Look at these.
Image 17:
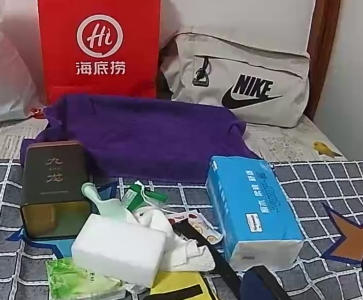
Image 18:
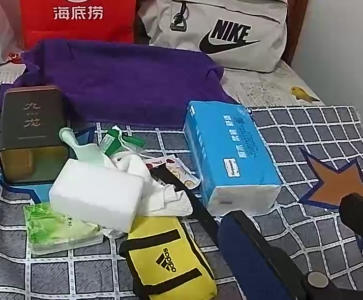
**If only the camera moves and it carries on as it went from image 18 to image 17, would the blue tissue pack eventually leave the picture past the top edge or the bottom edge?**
the bottom edge

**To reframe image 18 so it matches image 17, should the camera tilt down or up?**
up

